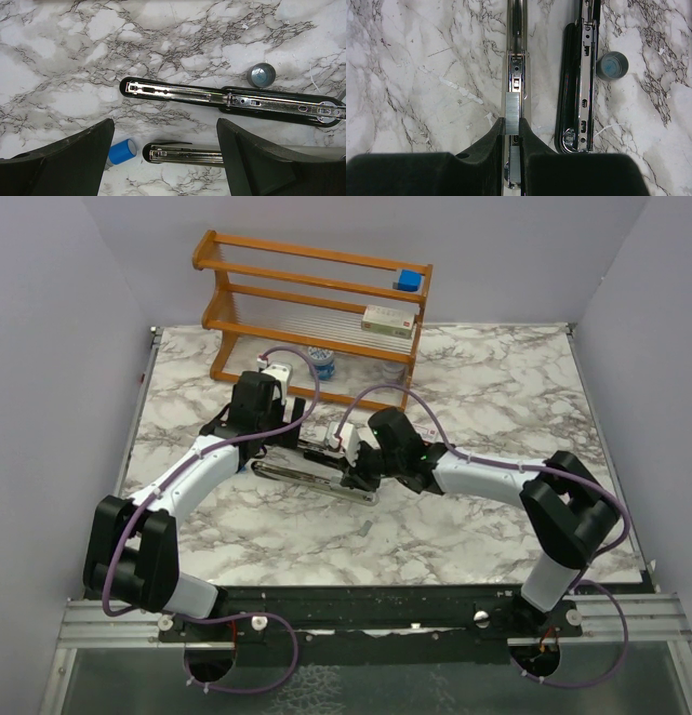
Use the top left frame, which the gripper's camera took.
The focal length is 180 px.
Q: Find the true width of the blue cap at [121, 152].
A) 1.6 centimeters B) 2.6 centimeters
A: B) 2.6 centimeters
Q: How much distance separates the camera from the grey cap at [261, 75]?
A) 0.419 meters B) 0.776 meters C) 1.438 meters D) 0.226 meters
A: D) 0.226 meters
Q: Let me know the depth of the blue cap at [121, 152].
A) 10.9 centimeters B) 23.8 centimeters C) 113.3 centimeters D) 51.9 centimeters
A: B) 23.8 centimeters
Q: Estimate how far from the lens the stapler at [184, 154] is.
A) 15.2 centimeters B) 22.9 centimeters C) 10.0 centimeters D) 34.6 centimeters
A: B) 22.9 centimeters
